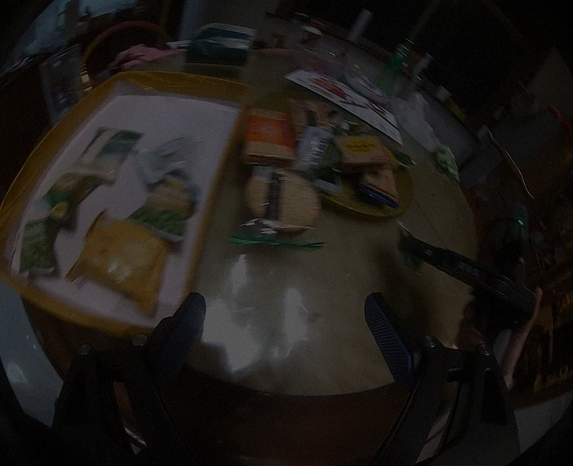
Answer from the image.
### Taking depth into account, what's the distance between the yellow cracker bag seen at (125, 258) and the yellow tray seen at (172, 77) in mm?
266 millimeters

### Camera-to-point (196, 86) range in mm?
238 millimeters

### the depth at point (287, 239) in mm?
188 millimeters

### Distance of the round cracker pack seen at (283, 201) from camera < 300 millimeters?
yes

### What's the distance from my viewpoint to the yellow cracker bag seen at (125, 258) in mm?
115 millimeters

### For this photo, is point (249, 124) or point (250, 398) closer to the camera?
point (250, 398)

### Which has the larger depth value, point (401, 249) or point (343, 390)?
point (401, 249)

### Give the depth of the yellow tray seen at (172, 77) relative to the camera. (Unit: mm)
220 millimeters

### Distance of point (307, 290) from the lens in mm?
217 millimeters

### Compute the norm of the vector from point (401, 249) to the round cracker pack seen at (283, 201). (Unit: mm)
147 millimeters

